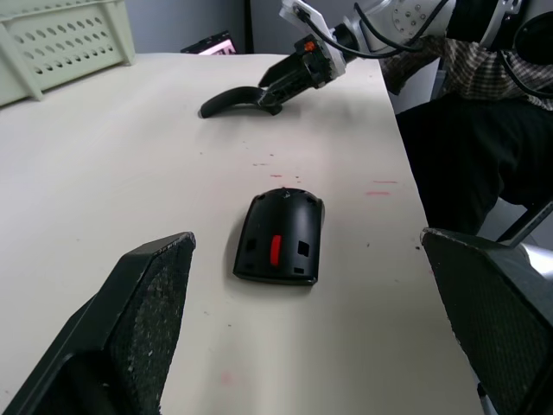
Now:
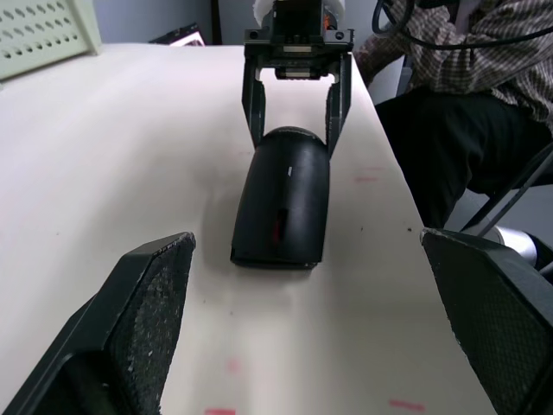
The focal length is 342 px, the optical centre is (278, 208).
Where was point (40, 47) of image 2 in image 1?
[78, 59]
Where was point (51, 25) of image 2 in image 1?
[89, 39]
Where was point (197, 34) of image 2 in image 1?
[228, 41]
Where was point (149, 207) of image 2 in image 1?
[164, 215]
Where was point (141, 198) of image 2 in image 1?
[157, 207]
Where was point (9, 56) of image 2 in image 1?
[50, 69]
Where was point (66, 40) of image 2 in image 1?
[103, 52]
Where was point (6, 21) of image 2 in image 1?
[49, 37]
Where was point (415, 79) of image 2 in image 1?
[447, 83]
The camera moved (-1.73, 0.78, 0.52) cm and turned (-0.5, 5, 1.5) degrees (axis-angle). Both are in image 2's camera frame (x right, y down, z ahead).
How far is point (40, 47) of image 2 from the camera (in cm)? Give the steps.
In image 1: (78, 59)
Lens distortion: too large to triangulate
Depth ≈ 58.6 cm
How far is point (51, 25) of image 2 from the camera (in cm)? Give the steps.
In image 1: (89, 39)
Lens distortion: too large to triangulate
Depth ≈ 59.5 cm
